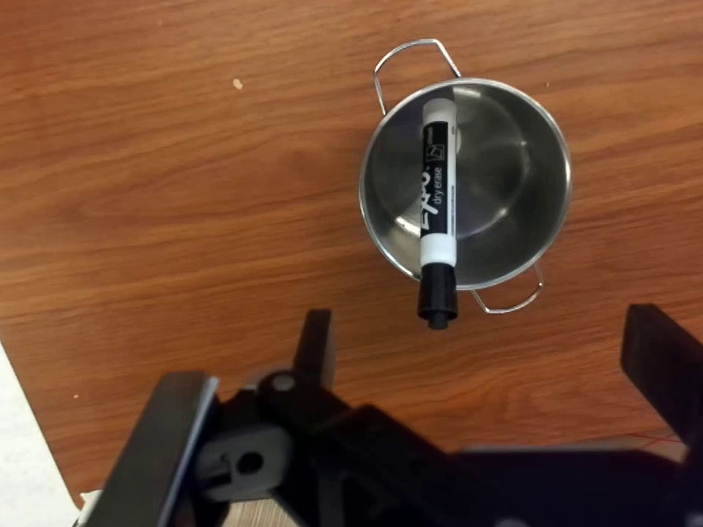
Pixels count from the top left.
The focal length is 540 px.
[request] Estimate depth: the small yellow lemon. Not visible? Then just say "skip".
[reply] skip
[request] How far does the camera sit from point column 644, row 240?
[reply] The depth is 12.3 inches.
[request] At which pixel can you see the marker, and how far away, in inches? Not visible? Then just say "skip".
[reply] column 439, row 214, 9.7 inches
